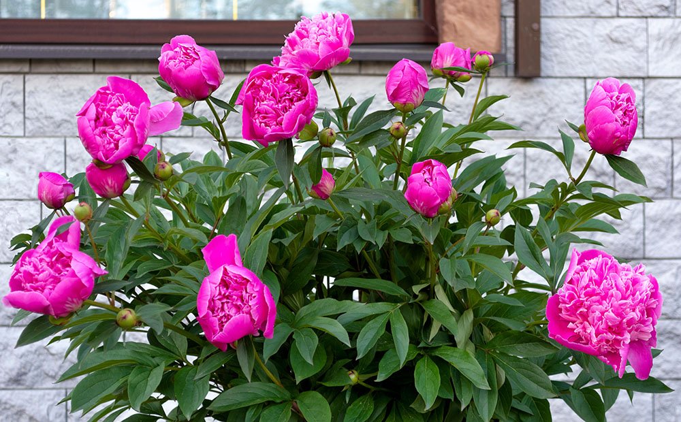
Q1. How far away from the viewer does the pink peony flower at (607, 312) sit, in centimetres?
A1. Approximately 119.3 centimetres.

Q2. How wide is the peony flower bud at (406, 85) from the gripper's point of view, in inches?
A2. Approximately 2.1 inches.

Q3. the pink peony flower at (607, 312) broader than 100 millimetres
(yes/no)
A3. Yes.

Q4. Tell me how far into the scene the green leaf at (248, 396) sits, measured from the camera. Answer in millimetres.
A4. Approximately 1300 millimetres.

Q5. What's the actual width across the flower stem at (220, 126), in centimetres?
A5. Approximately 0.6 centimetres.

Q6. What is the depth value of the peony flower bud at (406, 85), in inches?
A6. Approximately 52.7 inches.

